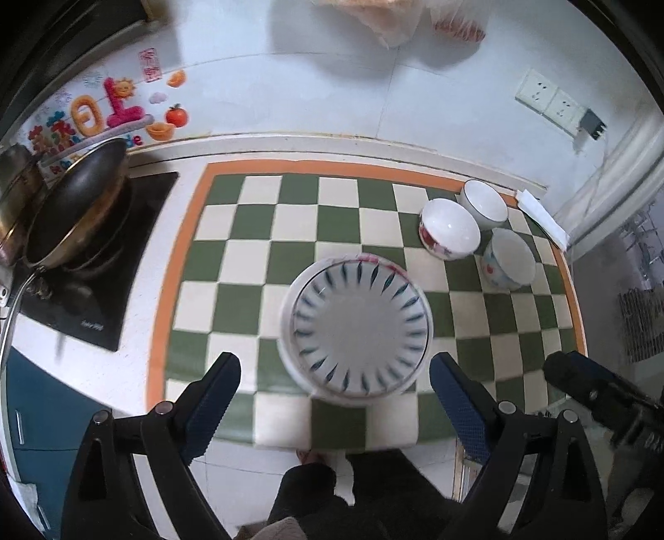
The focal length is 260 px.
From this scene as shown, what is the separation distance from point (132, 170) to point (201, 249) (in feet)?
1.303

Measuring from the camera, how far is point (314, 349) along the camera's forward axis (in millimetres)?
315

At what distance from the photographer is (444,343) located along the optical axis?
1.183 feet

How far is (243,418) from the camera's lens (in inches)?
11.50

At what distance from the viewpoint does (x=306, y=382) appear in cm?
28.3

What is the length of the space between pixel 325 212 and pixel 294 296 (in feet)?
0.620

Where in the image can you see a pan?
[79,208]

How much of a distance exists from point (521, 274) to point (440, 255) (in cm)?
15.8

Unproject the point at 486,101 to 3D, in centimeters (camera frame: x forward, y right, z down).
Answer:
(34.8, 30.9, -36.6)

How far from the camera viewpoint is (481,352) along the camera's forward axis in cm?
35.8

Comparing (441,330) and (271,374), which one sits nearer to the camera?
(271,374)

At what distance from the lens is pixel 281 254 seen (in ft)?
1.310

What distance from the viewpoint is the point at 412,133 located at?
0.463 meters

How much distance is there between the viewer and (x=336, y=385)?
290mm

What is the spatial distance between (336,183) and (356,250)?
0.156m

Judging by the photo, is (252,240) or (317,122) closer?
(252,240)

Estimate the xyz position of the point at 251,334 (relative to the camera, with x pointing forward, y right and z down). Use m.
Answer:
(0.343, -0.116, 0.074)

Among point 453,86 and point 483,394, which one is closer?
point 483,394
